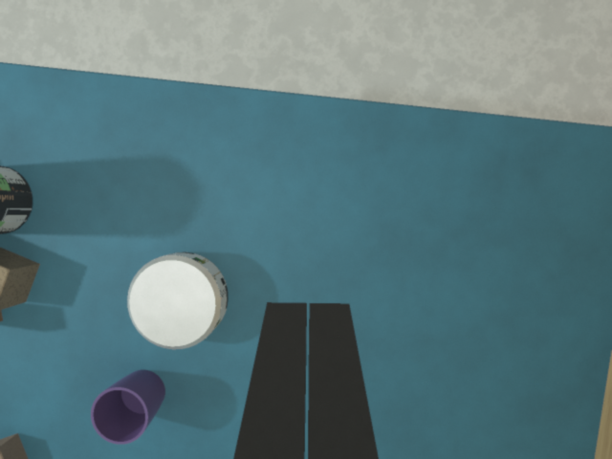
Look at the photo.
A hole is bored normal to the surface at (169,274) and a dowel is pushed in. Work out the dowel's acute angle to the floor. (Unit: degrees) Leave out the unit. 90
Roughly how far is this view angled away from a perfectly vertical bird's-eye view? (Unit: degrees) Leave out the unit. 4
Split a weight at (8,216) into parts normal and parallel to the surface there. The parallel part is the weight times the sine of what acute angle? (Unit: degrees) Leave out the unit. 90
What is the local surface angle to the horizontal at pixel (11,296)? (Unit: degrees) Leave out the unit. 90
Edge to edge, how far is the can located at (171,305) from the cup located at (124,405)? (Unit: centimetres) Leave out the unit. 4
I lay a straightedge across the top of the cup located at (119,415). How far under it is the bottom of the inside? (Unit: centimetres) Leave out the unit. 4
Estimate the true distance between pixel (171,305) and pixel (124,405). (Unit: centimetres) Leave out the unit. 12
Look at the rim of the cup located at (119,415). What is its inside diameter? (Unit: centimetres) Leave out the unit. 5
